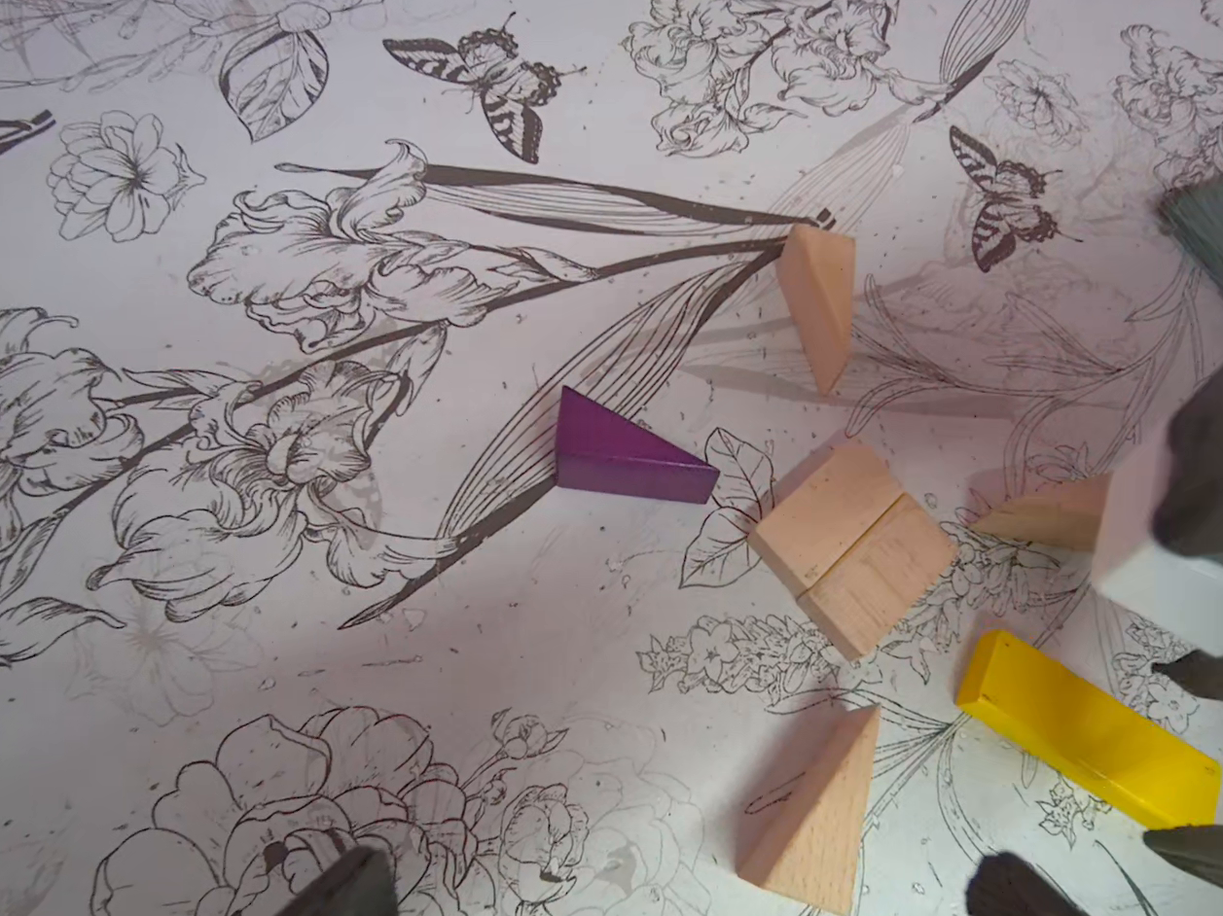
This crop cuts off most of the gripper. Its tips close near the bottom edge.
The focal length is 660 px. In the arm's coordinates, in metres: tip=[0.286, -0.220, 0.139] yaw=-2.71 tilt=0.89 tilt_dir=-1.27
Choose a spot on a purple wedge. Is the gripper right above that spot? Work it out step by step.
Purple wedge: at (624, 453)
Going straight down, the gripper lands at: (624, 854)
Error right in the image ≈ -0.007 m
Error up in the image ≈ 0.120 m
Image right, in the arm's axes = (cos(yaw), sin(yaw)) = (cos(-2.71), sin(-2.71)) = (-0.908, -0.418)
Image up, in the arm's axes = (-sin(yaw), cos(yaw)) = (0.418, -0.908)
Move = error right · image right + error up · image up = -0.007 · (-0.908, -0.418) + 0.120 · (0.418, -0.908) = (0.057, -0.106) m
Goal = tip + move = (0.286, -0.220) + (0.057, -0.106) = (0.343, -0.326) m
Length of the move = √(0.057² + (-0.106)²) = 0.120 m
Lined up (within 0.02 m)? 0.120 ≥ 0.02, so no
